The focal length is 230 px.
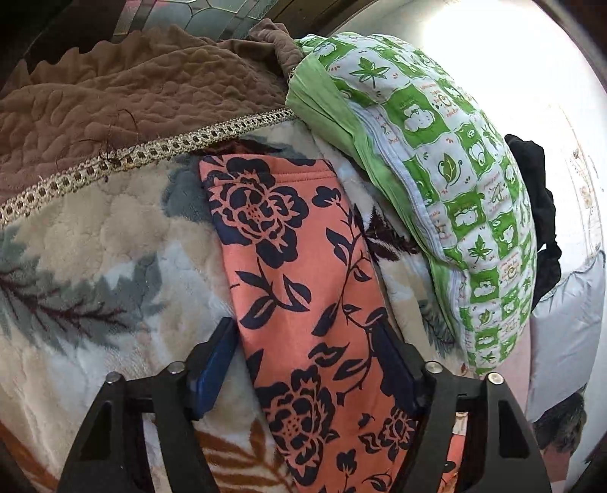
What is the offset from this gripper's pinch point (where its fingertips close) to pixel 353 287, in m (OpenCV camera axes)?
(0.032, -0.019, 0.011)

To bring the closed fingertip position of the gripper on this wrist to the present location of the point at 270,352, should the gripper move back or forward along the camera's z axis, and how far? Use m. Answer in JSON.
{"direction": "back", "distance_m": 0.030}

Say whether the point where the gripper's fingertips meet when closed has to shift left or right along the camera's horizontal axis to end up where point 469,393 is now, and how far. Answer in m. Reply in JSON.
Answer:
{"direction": "right", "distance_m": 0.058}

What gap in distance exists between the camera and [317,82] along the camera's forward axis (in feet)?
0.51

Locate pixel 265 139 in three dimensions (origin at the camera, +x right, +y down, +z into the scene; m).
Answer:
(-0.027, -0.088, 0.151)

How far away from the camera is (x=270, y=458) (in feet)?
0.28

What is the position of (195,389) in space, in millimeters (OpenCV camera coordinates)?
(-35, 42, 62)

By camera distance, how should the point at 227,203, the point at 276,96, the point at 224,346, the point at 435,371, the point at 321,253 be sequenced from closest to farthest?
the point at 435,371, the point at 224,346, the point at 227,203, the point at 321,253, the point at 276,96

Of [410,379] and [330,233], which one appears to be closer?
[410,379]

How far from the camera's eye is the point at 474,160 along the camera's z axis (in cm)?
14.5

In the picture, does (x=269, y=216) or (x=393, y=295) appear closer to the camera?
(x=269, y=216)

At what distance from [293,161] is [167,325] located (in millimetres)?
127

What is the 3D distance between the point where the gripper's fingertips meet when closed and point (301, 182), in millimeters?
88

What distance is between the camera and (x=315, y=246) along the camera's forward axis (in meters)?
0.14

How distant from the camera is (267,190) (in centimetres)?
12.9

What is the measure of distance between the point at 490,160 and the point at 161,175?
251 mm

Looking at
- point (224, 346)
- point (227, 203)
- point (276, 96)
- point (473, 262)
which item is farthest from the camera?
point (473, 262)

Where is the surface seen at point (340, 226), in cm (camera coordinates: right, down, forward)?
(2.5, -2.2, 15.1)

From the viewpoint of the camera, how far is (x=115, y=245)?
0.241ft

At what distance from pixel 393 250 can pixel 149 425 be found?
21.4cm

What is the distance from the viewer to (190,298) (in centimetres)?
9.3

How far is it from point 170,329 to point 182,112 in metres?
0.12

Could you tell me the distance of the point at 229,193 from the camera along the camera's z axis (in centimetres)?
11.2

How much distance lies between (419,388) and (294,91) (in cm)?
22.4

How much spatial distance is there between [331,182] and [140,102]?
5.64 inches

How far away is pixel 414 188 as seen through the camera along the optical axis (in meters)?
0.17

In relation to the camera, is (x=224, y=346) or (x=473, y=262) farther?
(x=473, y=262)
